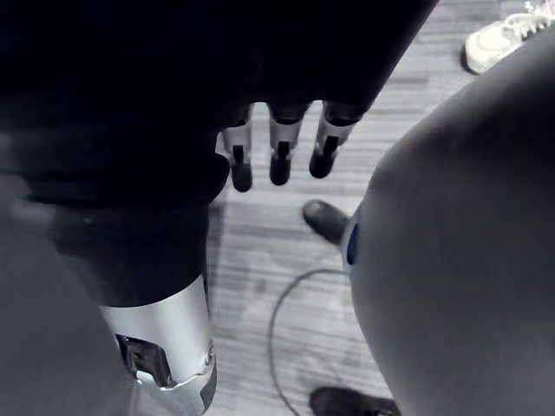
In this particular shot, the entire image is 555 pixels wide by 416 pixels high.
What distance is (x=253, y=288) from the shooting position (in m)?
0.593

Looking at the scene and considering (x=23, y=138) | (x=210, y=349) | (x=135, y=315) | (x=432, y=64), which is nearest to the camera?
(x=23, y=138)

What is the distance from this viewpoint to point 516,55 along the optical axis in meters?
0.086

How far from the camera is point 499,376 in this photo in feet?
0.254

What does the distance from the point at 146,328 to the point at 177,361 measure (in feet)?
0.058

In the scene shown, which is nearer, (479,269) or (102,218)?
(102,218)

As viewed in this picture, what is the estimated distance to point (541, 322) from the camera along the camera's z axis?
6.8 cm

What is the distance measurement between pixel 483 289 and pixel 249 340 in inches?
22.61

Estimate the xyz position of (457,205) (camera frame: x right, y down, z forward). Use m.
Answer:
(0.064, -0.004, 0.089)

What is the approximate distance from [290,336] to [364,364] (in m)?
0.155

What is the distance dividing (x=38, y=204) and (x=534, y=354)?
125mm

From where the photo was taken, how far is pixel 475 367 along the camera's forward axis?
8.3cm

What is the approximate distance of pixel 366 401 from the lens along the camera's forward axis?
1.696 ft

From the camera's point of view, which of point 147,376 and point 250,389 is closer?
point 147,376

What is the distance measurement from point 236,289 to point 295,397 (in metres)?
0.258

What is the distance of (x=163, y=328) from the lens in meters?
0.070

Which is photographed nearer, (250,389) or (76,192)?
(76,192)

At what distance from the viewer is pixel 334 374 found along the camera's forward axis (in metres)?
0.536

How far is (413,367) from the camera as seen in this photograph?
10.5 centimetres

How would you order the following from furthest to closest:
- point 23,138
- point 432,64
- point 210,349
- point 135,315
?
point 432,64
point 210,349
point 135,315
point 23,138

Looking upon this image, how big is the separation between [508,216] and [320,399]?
591mm

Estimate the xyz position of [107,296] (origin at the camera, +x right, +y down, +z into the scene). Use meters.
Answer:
(-0.039, 0.019, 0.062)

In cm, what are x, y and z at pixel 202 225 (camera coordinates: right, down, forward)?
(-1.8, 0.2, 6.8)
